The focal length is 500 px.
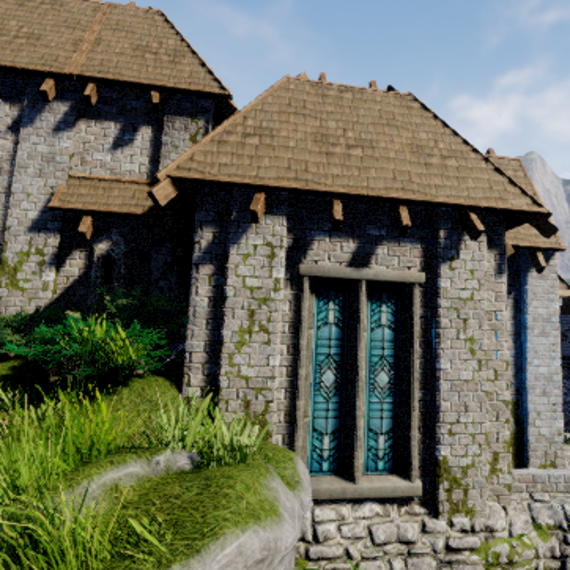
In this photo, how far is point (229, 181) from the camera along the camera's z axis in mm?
8591

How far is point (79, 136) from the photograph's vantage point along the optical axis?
12.0 meters

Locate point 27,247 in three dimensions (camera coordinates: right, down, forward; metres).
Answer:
(-5.35, -0.82, 11.49)

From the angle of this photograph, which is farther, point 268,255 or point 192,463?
point 268,255

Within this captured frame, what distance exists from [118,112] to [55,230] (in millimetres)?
3079

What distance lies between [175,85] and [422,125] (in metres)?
5.69

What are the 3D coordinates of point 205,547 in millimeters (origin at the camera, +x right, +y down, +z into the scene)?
(-554, 1923, 3914)

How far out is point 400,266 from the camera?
9249 mm

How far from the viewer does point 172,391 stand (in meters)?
8.70

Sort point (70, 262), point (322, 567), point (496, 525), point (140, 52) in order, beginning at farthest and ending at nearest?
point (140, 52) > point (70, 262) > point (496, 525) > point (322, 567)

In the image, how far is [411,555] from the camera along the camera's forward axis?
843 cm

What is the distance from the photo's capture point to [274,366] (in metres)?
8.67

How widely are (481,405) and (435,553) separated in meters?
2.58

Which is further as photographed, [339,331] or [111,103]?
[111,103]

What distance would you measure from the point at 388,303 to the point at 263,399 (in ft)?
9.32

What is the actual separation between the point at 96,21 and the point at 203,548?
13.3 meters

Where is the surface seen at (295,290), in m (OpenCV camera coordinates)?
(0.23, 0.09, 9.04)

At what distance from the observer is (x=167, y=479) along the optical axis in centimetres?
518

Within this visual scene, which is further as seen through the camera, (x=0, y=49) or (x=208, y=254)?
(x=0, y=49)

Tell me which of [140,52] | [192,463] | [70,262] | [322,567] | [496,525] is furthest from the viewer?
[140,52]

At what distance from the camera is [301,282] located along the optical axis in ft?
29.6

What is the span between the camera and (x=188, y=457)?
5.25 metres

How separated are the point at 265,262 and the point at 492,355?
4611 mm
